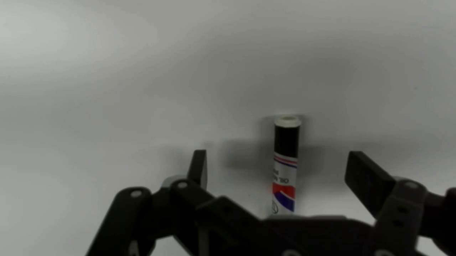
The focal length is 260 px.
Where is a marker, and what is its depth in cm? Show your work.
Pixel: (287, 123)
Edges: (273, 164), (297, 165)
Size in the image = √((297 − 273)² + (165 − 164)²) = 24 px
Actual size ≈ 1.5 cm
Depth = focal length × actual size ÷ size in the image = 260 × 1.5 ÷ 24 = 16.2 cm
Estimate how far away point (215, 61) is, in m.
0.162
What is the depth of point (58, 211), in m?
0.200
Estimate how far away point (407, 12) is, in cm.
15.1
